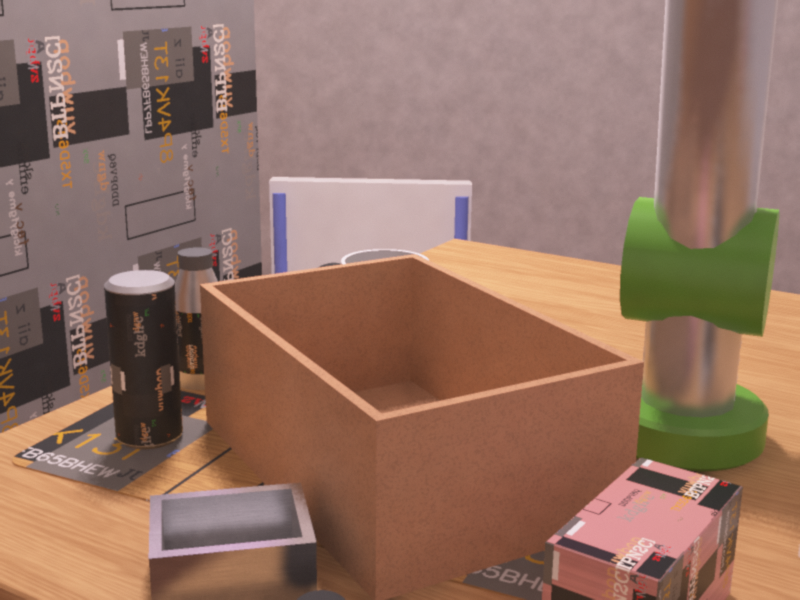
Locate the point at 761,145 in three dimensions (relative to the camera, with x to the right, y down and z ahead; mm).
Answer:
(260, -111, 776)

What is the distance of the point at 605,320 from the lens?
1168mm

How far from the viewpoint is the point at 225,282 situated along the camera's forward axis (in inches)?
34.32

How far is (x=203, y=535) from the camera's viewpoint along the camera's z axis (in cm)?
70.1

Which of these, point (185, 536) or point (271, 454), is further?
point (271, 454)

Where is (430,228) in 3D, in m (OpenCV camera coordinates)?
(0.064, -0.149, 2.254)

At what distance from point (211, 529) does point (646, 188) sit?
3183 mm

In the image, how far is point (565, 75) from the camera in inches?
141.13

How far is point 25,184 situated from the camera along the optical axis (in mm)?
1293

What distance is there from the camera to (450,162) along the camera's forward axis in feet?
12.11

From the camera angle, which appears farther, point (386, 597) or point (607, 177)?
point (607, 177)

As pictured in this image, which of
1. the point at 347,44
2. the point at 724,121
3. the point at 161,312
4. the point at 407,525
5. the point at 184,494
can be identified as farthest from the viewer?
the point at 347,44

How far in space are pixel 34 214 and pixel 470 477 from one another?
2.752 feet

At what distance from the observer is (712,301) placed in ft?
2.61

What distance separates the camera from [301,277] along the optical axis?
0.90 meters

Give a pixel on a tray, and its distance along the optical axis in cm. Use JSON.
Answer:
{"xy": [232, 563], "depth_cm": 63.3}

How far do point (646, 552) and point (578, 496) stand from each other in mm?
143

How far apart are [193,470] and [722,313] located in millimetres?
413
